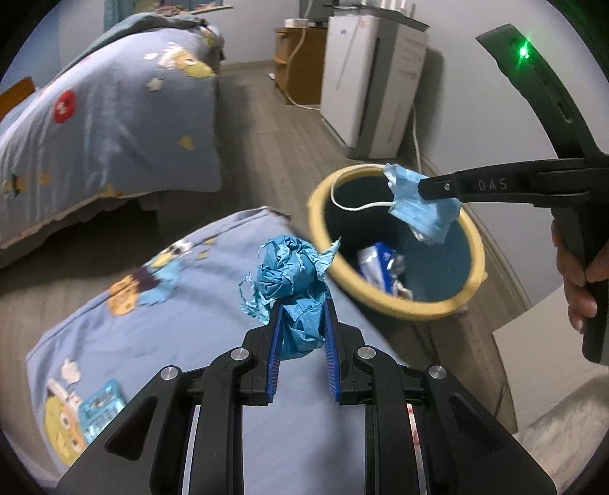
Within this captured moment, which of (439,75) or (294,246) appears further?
(439,75)

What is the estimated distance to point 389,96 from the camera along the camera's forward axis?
0.64m

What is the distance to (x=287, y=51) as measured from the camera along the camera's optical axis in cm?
93.3

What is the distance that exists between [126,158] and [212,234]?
28.3 cm

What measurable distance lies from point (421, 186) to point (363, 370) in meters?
0.17

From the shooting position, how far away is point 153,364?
0.637 ft

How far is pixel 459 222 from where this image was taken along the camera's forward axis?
1.037ft

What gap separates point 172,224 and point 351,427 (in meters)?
0.59

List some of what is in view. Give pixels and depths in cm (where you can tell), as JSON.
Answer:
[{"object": "mask", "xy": [422, 213], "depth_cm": 19.0}, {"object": "blue cartoon pillow", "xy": [152, 305], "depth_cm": 23.1}, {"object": "white appliance", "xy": [373, 83], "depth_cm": 59.9}, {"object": "yellow-rimmed dark blue bin", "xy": [396, 305], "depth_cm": 21.7}, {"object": "wooden cabinet", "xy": [301, 65], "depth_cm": 98.5}, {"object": "blue cartoon quilt", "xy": [114, 114]}]

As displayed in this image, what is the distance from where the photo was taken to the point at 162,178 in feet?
1.31

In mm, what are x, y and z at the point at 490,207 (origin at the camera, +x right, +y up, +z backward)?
(572, 135, -547)

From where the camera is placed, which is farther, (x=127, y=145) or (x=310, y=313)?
(x=127, y=145)

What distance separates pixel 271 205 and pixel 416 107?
0.70 m

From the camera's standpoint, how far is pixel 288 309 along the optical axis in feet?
0.39

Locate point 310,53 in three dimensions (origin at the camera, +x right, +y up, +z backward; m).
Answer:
(0.031, 1.070, -0.933)

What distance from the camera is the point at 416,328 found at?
46.8 centimetres

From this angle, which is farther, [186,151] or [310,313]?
[186,151]

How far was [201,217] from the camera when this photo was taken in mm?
594
